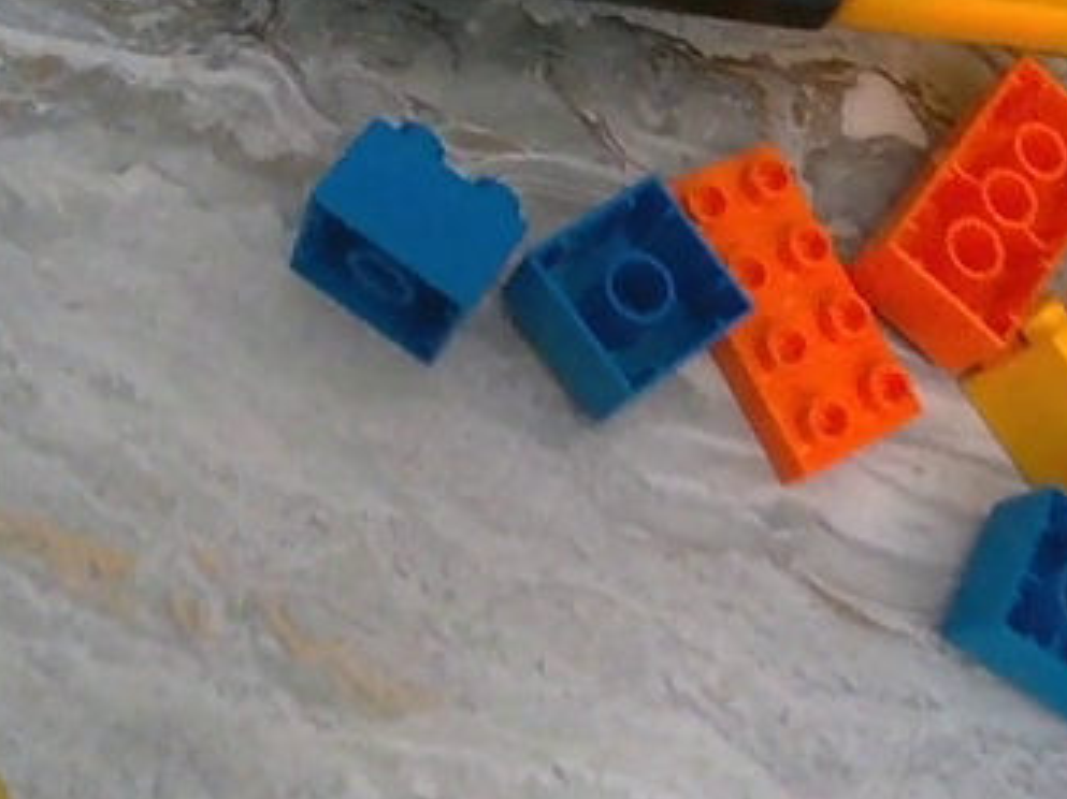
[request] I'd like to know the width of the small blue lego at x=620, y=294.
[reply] 1.5 in.
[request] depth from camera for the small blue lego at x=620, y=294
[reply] 9.2 in.
